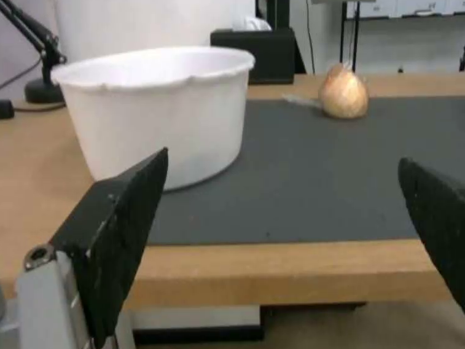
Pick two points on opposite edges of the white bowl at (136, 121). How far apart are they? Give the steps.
Actual size ≈ 18.6 cm
Endpoints: (75, 130), (244, 108)
Size in the image = √((244 − 75)² + (130 − 108)²) = 170 px
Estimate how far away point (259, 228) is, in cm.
28.1
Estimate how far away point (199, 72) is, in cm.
45.9
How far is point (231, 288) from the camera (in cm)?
24.6
